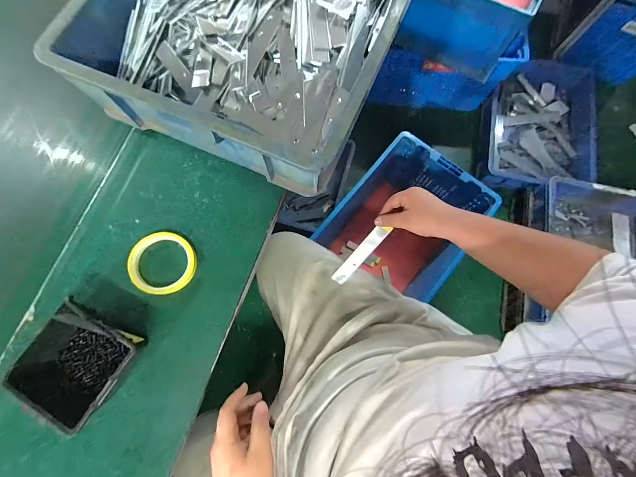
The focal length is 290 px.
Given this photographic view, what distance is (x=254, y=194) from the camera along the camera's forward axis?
1.529 ft

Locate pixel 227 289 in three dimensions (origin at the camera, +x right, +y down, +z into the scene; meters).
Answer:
(-0.137, 0.078, 0.433)

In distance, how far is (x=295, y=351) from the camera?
1.771 ft

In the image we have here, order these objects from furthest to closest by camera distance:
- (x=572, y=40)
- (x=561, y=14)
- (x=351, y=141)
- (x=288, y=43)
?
(x=561, y=14) > (x=572, y=40) > (x=351, y=141) > (x=288, y=43)

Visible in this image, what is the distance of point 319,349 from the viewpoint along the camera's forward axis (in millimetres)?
509

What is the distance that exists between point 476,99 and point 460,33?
1.393 feet

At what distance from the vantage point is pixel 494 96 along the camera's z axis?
1.29 m

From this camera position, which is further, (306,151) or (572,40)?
(572,40)

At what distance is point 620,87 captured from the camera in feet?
4.67

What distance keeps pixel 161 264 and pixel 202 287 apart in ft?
0.23

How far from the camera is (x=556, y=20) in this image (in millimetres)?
1468

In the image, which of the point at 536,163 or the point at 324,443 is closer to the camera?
the point at 324,443

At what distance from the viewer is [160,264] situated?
0.43 meters

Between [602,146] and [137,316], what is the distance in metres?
2.29

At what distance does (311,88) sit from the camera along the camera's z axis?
0.43 meters

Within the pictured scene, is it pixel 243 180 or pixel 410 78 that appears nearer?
pixel 243 180

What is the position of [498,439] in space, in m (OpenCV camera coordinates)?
(0.133, 0.149, 0.212)

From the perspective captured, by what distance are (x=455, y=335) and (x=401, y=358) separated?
0.380 feet

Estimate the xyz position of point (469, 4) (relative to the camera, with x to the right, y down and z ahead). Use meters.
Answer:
(0.467, -0.720, 0.881)

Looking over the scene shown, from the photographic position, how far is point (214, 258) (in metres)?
0.44

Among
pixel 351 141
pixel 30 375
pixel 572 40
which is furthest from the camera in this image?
pixel 572 40

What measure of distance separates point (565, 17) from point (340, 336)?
193.7 centimetres

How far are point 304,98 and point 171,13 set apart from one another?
0.26 metres
